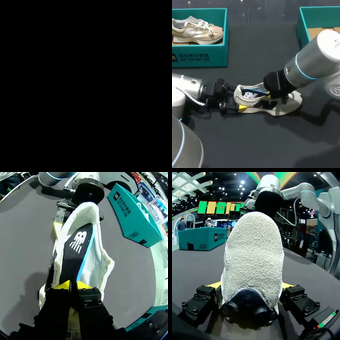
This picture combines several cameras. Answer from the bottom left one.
Query: The spot at (23, 259) and the shoe seen at (96, 259): distance in cm? Answer in JSON.
Result: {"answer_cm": 16.8}
Query: The spot at (109, 202) and the spot at (113, 285): distance in cm? Answer in JSON.
Result: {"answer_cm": 47.0}
Query: Looking at this photo, would you say the spot at (121, 244) is nearer to the camera than the shoe seen at (96, 259)? Answer in JSON.
Result: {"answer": false}
Query: Which is farther out, the spot at (23, 259) or the spot at (46, 196)? Answer in JSON.
Result: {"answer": "spot at (46, 196)"}
Query: When you look at this picture and think about how far things are from the camera, which would you say is nearer, the spot at (34, 212) or the spot at (109, 202)? Answer in JSON.
Result: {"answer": "spot at (34, 212)"}
Query: Between the spot at (93, 200) and the spot at (113, 285), which is nearer the lens? Answer in JSON.
Result: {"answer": "spot at (93, 200)"}
